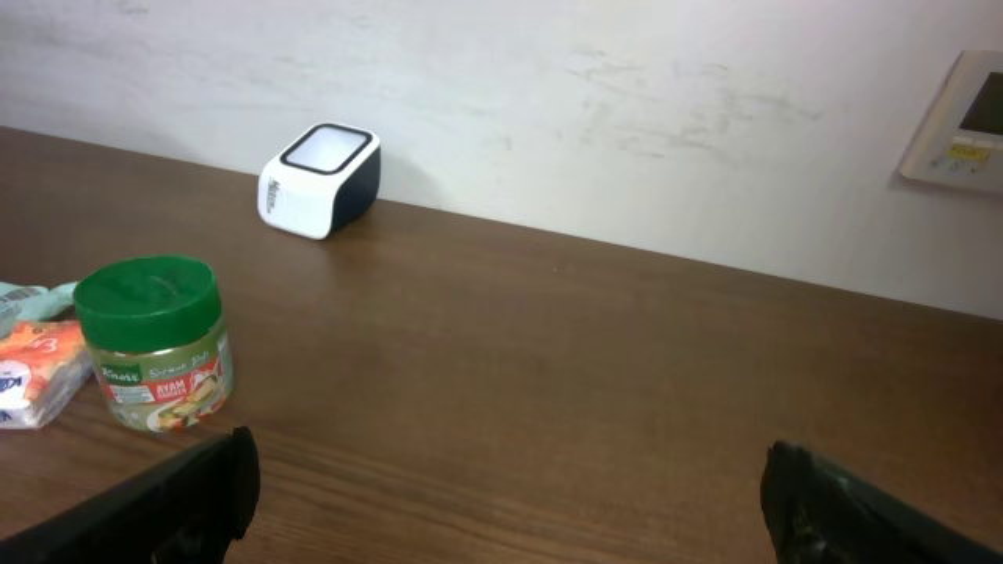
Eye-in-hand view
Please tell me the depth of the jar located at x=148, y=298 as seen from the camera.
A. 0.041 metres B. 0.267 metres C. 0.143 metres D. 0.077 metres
B
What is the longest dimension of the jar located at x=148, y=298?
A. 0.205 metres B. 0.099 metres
B
